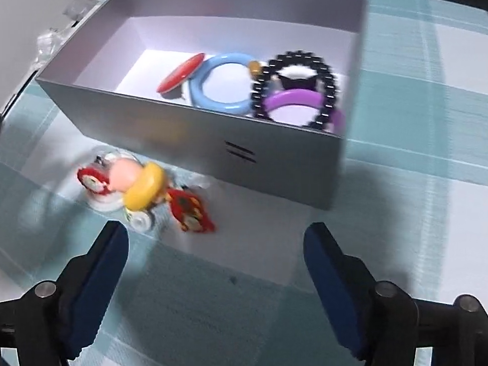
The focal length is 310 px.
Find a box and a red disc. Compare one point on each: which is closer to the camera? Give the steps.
Box: at (210, 138), depth ≈ 13.3 cm
Red disc: at (182, 73), depth ≈ 19.7 cm
Compare the depths: 13.3 < 19.7
Closer to the camera: box
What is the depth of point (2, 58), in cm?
85.4
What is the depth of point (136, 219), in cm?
16.1
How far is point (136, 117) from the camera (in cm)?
14.9
